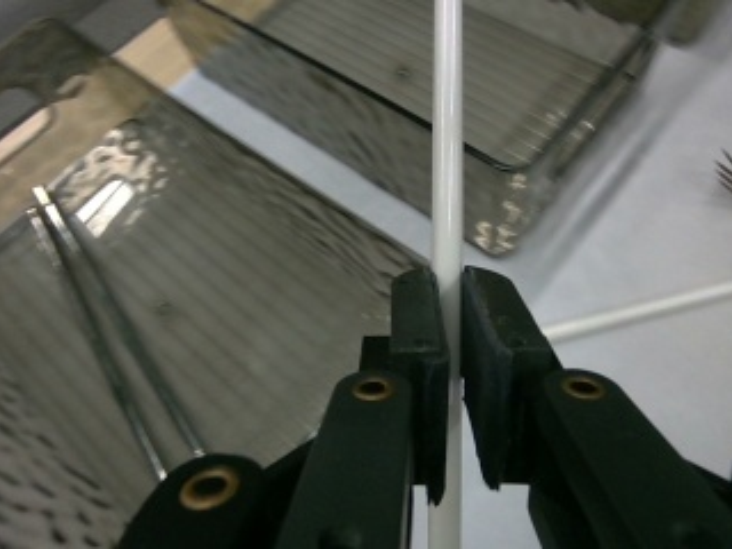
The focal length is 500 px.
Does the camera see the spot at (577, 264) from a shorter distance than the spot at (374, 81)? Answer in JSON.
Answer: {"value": true}
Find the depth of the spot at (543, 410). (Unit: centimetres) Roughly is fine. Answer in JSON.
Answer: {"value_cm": 6}
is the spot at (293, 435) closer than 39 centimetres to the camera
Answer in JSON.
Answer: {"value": true}
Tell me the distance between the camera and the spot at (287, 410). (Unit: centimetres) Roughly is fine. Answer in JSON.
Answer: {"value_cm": 23}
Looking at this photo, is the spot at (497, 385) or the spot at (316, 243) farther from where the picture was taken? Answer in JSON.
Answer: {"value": "spot at (316, 243)"}
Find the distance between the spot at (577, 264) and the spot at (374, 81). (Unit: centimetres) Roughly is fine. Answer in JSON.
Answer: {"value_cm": 17}
